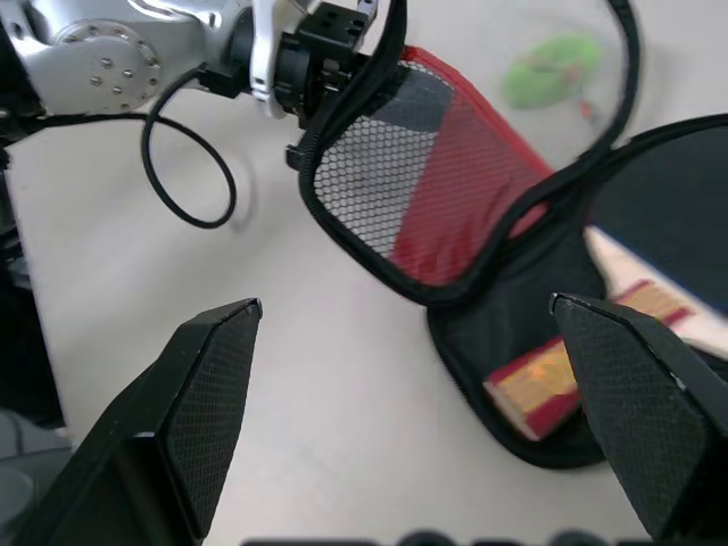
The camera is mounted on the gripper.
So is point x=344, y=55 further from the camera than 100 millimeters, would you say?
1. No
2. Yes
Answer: 2
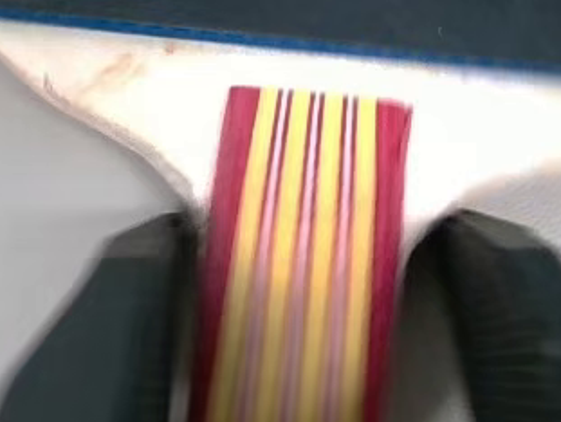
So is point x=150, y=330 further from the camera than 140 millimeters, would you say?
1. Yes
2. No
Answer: 2
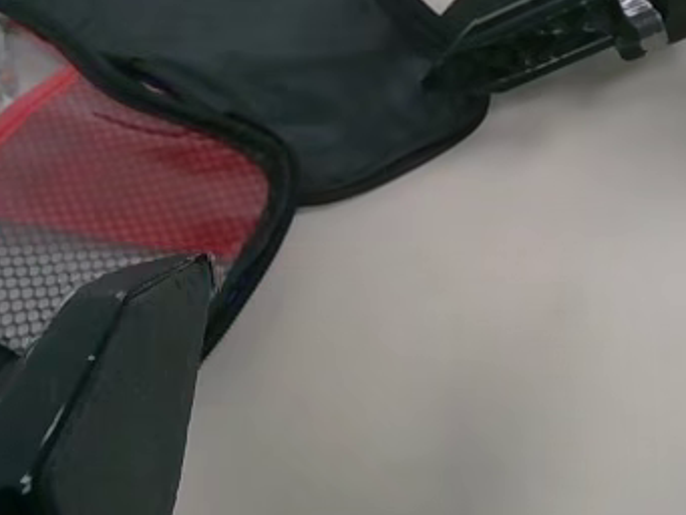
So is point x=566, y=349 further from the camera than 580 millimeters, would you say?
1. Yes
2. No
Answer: 2
